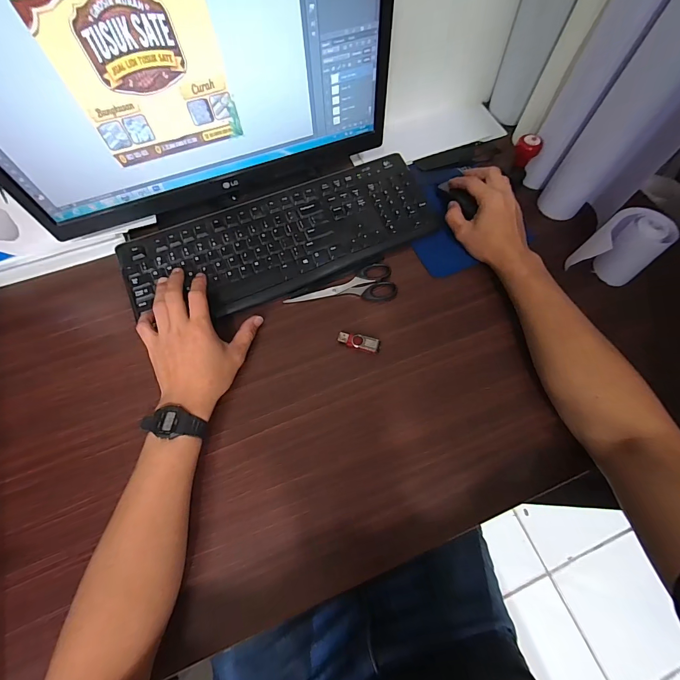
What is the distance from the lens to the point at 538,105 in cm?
54.7

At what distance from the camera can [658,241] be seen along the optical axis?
425mm

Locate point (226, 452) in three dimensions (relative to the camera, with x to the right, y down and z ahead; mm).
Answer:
(-132, 130, 400)

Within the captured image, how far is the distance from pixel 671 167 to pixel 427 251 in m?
0.596

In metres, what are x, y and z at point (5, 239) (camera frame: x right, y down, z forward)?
(-0.422, -0.127, 0.437)

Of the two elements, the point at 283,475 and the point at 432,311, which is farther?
the point at 432,311

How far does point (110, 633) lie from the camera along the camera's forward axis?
27.5 cm

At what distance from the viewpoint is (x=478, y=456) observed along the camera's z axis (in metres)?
0.411

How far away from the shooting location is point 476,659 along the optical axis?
0.441 metres

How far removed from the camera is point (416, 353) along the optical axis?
44.1 centimetres

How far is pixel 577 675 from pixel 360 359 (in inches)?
46.79

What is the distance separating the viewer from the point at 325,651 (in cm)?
44.7

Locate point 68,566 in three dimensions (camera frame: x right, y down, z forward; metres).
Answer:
(-0.288, 0.240, 0.367)

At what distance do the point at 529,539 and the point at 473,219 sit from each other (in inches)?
41.54

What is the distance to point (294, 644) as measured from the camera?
1.495 feet

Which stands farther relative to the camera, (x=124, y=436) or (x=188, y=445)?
(x=124, y=436)

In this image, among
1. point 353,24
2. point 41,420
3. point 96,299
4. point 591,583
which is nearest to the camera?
point 353,24

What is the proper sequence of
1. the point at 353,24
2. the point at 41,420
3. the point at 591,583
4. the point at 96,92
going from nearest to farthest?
1. the point at 96,92
2. the point at 353,24
3. the point at 41,420
4. the point at 591,583

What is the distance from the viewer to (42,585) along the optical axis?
13.95 inches

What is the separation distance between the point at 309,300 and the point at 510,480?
0.331m

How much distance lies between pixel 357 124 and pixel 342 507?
18.73 inches

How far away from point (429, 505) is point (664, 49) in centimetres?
53.2

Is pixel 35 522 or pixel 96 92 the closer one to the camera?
pixel 96 92
